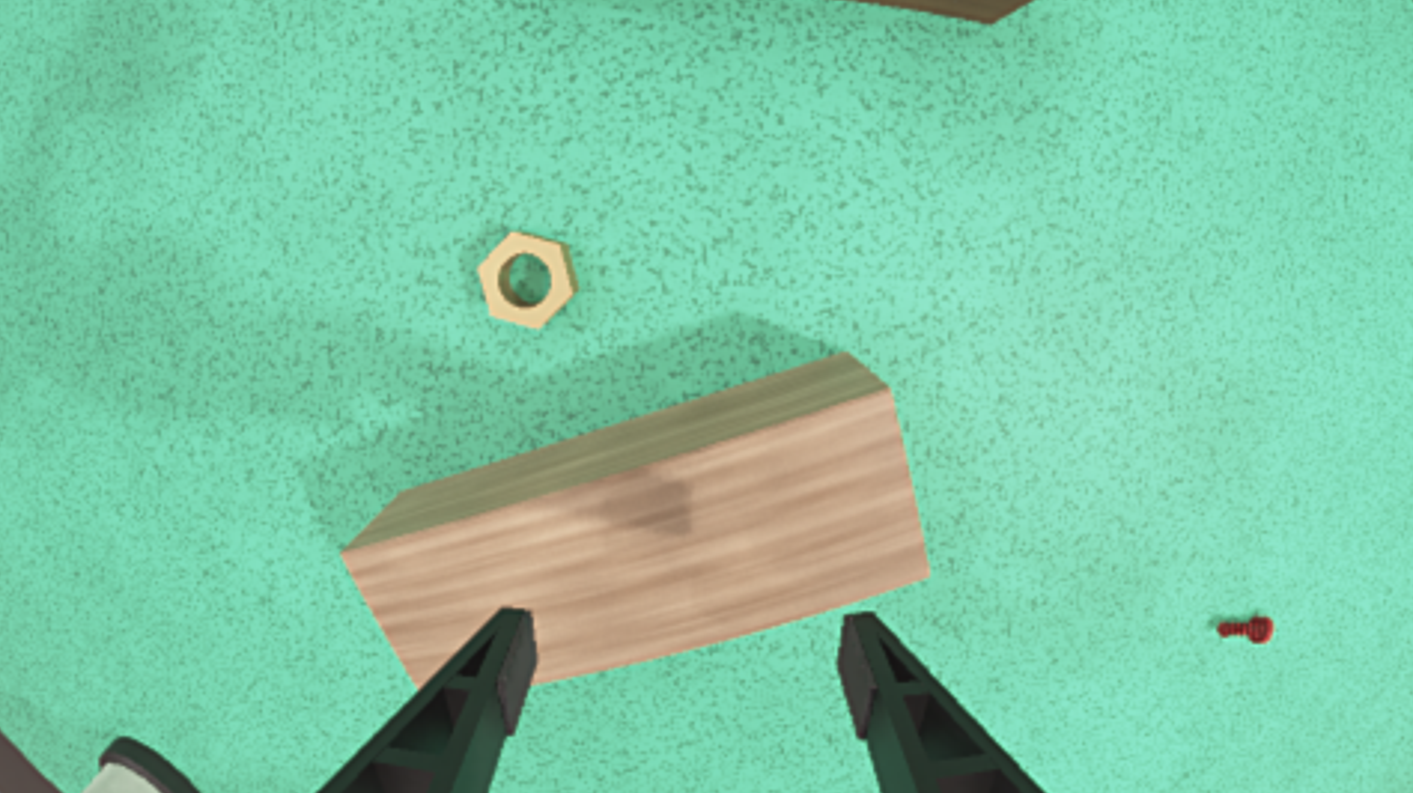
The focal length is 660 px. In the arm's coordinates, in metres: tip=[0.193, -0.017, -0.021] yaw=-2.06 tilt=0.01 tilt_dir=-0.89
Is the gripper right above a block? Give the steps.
Block: at (657, 529)
Spot straight below the gripper: (687, 540)
Offset right in the image ~ -0.008 m
Offset up in the image ~ 0.002 m
Image right, in the arm's axes = (cos(yaw), sin(yaw)) = (cos(-2.06), sin(-2.06)) = (-0.470, -0.883)
Image up, in the arm's axes = (-sin(yaw), cos(yaw)) = (0.883, -0.470)
Move = offset right * image right + offset up * image up = -0.008 * (-0.470, -0.883) + 0.002 * (0.883, -0.470) = (0.006, 0.006) m
New position = tip + move = (0.193, -0.017) + (0.006, 0.006) = (0.199, -0.011) m
Distance to move = sqrt(0.006**2 + 0.006**2) = 0.008 m
Lined up (within 0.02 m)? 0.008 < 0.02, so yes
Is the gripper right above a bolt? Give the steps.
Bolt: at (1253, 630)
Spot straight below the gripper: (687, 540)
Offset right in the image ~ 0.282 m
Offset up in the image ~ -0.089 m
Image right, in the arm's axes = (cos(yaw), sin(yaw)) = (cos(-2.06), sin(-2.06)) = (-0.470, -0.883)
Image up, in the arm's axes = (-sin(yaw), cos(yaw)) = (0.883, -0.470)
Move = offset right * image right + offset up * image up = 0.282 * (-0.470, -0.883) + (-0.089) * (0.883, -0.470) = (-0.211, -0.207) m
New position = tip + move = (0.193, -0.017) + (-0.211, -0.207) = (-0.018, -0.224) m
Distance to move = sqrt((-0.211)**2 + (-0.207)**2) = 0.296 m
Lined up (within 0.02 m)? 0.296 >= 0.02, so no
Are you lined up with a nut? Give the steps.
Nut: at (505, 290)
Spot straight below the gripper: (687, 540)
Offset right in the image ~ -0.056 m
Offset up in the image ~ 0.060 m
Image right, in the arm's axes = (cos(yaw), sin(yaw)) = (cos(-2.06), sin(-2.06)) = (-0.470, -0.883)
Image up, in the arm's axes = (-sin(yaw), cos(yaw)) = (0.883, -0.470)
Move = offset right * image right + offset up * image up = -0.056 * (-0.470, -0.883) + 0.060 * (0.883, -0.470) = (0.079, 0.021) m
New position = tip + move = (0.193, -0.017) + (0.079, 0.021) = (0.272, 0.004) m
Distance to move = sqrt(0.079**2 + 0.021**2) = 0.082 m
Lined up (within 0.02 m)? 0.082 >= 0.02, so no
